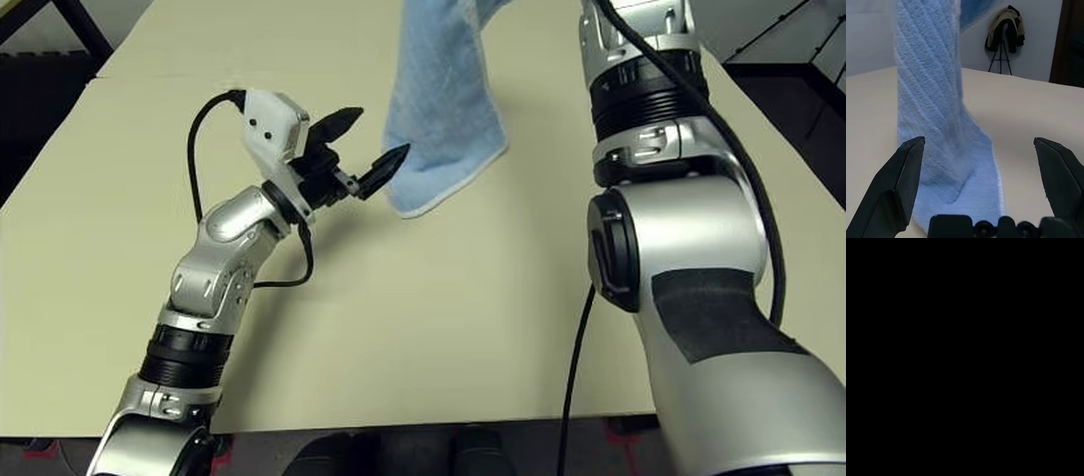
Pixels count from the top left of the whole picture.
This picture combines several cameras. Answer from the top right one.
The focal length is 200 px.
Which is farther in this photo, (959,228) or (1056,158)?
(1056,158)

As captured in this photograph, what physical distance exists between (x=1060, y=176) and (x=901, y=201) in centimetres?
6.9

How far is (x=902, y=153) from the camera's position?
0.094 meters

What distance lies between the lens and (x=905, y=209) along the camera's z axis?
0.271 ft

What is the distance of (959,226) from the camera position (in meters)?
0.060

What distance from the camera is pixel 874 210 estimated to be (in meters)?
0.066

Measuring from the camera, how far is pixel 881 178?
0.078m

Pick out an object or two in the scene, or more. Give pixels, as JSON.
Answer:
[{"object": "jacket", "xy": [1012, 35]}, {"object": "towel", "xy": [930, 89]}]

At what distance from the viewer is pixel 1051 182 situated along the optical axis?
0.317 feet

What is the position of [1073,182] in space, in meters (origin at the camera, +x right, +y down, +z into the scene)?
(0.042, 0.025, 0.077)

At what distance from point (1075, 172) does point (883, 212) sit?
76mm

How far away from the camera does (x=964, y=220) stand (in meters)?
0.062

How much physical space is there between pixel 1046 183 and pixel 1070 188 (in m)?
0.024

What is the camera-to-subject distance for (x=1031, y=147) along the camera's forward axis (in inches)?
12.68

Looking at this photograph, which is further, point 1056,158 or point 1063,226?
point 1056,158

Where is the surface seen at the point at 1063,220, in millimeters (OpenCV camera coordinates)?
(31, 32, 62)

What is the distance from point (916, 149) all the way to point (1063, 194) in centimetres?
7.4
